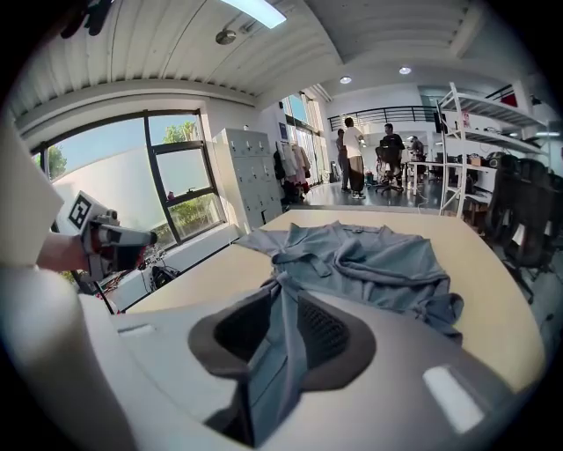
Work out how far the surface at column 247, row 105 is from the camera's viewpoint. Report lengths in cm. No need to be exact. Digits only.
219
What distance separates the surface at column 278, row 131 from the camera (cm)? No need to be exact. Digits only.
302
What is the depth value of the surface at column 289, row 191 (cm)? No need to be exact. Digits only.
321
